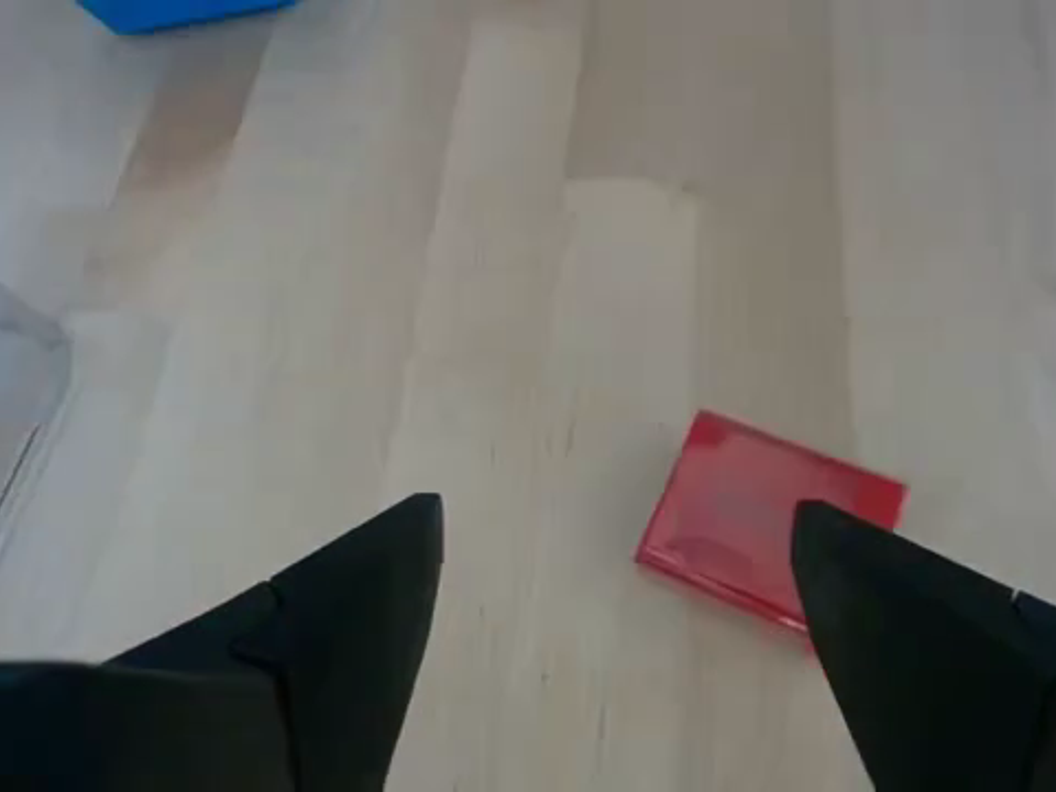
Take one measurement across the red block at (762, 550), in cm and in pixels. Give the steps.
True span ≈ 4.4 cm
Endpoints: (739, 608), (804, 447)
Apparent span = √((804 − 739)² + (608 − 447)²) = 174 px
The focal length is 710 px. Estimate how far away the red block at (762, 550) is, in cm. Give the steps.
Distance from the camera = focal length × true span ÷ apparent span = 710 × 4.4 ÷ 174 = 18.0 cm
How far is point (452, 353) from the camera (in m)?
0.24
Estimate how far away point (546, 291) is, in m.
0.24
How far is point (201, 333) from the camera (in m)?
0.26
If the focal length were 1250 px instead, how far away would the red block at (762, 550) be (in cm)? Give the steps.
Distance from the camera = focal length × true span ÷ apparent span = 1250 × 4.4 ÷ 174 = 31.6 cm
